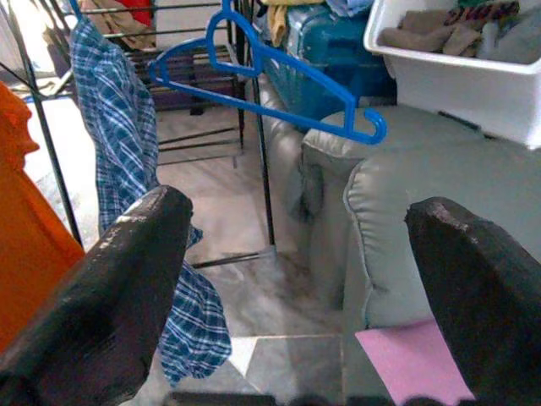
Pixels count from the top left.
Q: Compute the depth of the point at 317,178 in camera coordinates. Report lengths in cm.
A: About 70.9 cm.
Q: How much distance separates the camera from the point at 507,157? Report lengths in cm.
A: About 52.6 cm.
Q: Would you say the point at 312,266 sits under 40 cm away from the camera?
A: No.
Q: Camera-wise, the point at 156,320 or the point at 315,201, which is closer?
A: The point at 156,320.
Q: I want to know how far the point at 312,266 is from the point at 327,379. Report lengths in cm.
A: About 28.6 cm.
